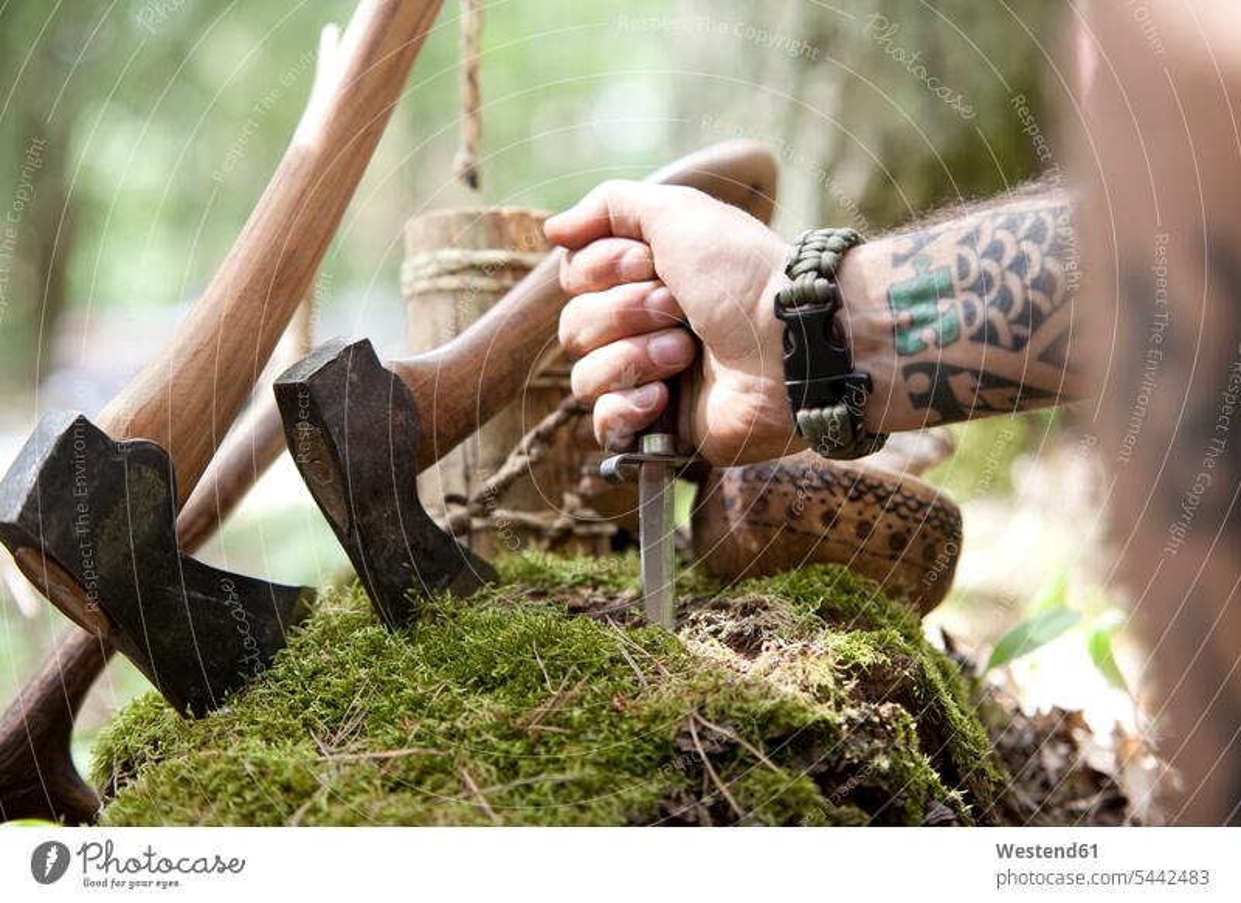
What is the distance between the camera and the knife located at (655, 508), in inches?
32.0
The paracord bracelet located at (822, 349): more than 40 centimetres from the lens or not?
yes
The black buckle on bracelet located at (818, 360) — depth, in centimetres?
77.4
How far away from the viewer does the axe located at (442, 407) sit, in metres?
0.870
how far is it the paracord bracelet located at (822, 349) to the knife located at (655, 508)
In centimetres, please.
11.6
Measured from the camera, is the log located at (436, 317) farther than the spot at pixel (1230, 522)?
yes
